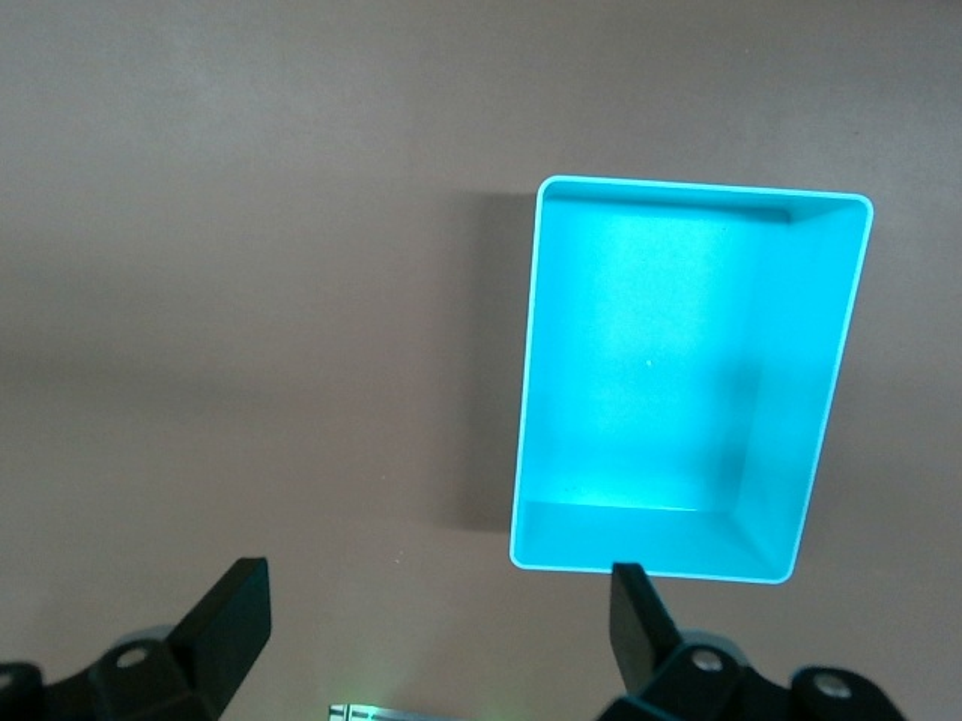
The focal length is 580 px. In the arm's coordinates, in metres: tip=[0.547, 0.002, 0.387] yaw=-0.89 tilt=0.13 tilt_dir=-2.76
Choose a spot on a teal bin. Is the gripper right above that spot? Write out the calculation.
Teal bin: pixel (689, 311)
Spot straight below the gripper: (484, 328)
Gap right in the image ≈ 0.188 m
Gap up in the image ≈ 0.015 m
Image right, in the arm's axes = (cos(yaw), sin(yaw)) = (cos(-0.89), sin(-0.89)) = (0.629, -0.777)
Image up, in the arm's axes = (-sin(yaw), cos(yaw)) = (0.777, 0.629)
Move = gap right * image right + gap up * image up = 0.188 * (0.629, -0.777) + 0.015 * (0.777, 0.629) = (0.130, -0.137) m
Target = tip + move = (0.547, 0.002) + (0.130, -0.137) = (0.677, -0.135) m
Distance to move = sqrt(0.130^2 + (-0.137)^2) = 0.189 m
Lined up (within 0.02 m)? 0.189 >= 0.02, so no
